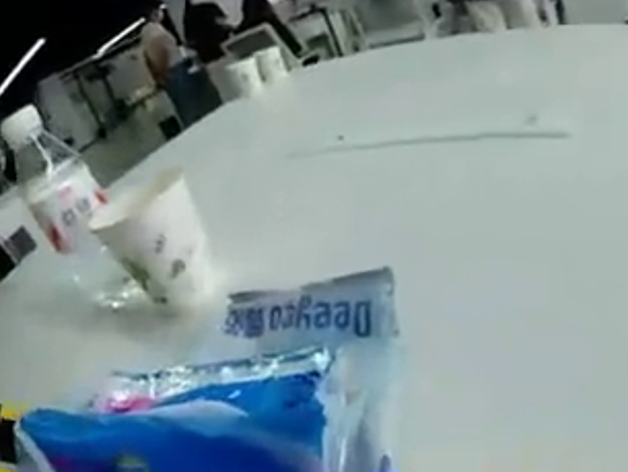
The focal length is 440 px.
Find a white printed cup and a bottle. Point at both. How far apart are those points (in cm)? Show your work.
White printed cup: pixel (149, 225), depth ≈ 24.0 cm
Bottle: pixel (62, 194), depth ≈ 27.4 cm
Gap across the image ≈ 9.0 cm
Depth gap = 27.4 - 24.0 = 3.4 cm
Distance = √(gap across the image² + depth gap²) = √(9.0² + 3.4²) = 9.6 cm
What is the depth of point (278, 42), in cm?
242.6
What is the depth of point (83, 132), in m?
4.717
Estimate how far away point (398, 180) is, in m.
0.322
